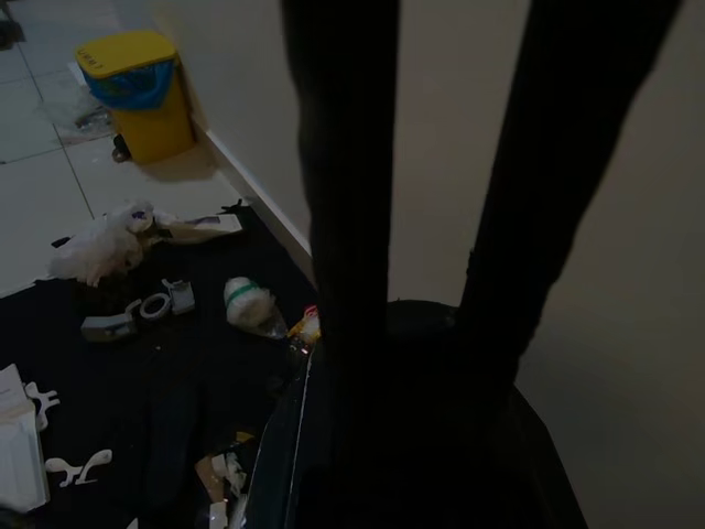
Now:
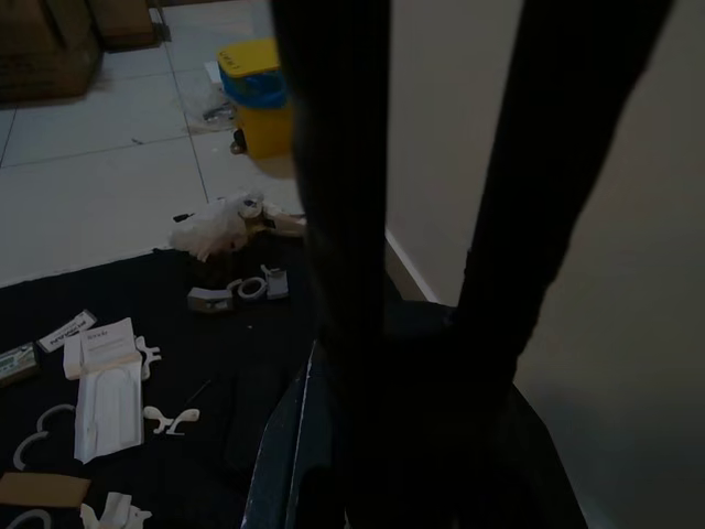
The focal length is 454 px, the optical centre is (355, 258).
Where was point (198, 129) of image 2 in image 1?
[72, 139]
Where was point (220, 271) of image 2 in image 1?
[116, 294]
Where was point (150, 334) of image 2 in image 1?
[42, 378]
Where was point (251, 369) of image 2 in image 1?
[164, 394]
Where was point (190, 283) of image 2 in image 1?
[82, 313]
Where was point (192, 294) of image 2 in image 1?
[86, 325]
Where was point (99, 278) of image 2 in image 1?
out of view
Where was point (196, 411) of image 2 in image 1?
[108, 452]
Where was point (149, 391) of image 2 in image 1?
[49, 442]
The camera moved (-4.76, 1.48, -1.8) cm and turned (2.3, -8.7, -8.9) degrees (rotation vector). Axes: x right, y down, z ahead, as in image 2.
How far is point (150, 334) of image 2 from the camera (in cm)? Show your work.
Match in image 1: (42, 378)
Lens distortion: small
Corrected for the turn = (42, 378) rotated by (-2.3, 8.7, 8.9) degrees = (118, 345)
Parallax in x = 118 - 150 = -32 px
Pixels from centre = 118 - 355 = -237 px
Depth = (focal length * move right - pixels from centre * move ahead) / parallax = (454 * (-4.76) - (-237) * (-1.8)) / (-32) = (-2161.04 - 426.6) / (-32) = -2587.64 / (-32) = 80.9 cm
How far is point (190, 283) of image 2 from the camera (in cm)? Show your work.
Match in image 1: (82, 313)
Lens distortion: small
Corrected for the turn = (82, 313) rotated by (-2.3, 8.7, 8.9) degrees = (162, 292)
Parallax in x = 162 - 190 = -28 px
Pixels from centre = 162 - 355 = -193 px
Depth = (focal length * move right - pixels from centre * move ahead) / parallax = (454 * (-4.76) - (-193) * (-1.8)) / (-28) = (-2161.04 - 347.4) / (-28) = -2508.44 / (-28) = 89.6 cm
